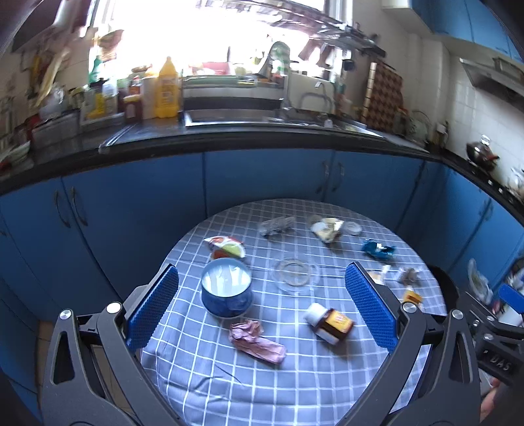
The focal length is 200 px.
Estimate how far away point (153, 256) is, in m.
0.52
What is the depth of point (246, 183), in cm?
50.8
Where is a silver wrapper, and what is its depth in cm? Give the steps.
Position in the image: (277, 225)
Edge pixels: (258, 230), (295, 220)
Size in the image = sqrt((295 - 258)**2 + (230 - 220)**2) = 38 px
Real size ~ 8.3 cm
Distance from the camera = focal length * real size / size in the image = 200 * 8.3 / 38 = 43.7 cm
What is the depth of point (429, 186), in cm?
99.6
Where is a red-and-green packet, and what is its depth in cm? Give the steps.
Position in the image: (226, 247)
Edge pixels: (207, 247), (244, 247)
Size in the image = 244 - 207 = 37 px
Real size ~ 6.5 cm
Distance from the camera = focal length * real size / size in the image = 200 * 6.5 / 37 = 35.1 cm
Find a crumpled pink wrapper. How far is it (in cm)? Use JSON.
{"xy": [255, 338], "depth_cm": 22.3}
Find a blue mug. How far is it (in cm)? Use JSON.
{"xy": [227, 292], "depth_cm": 24.8}
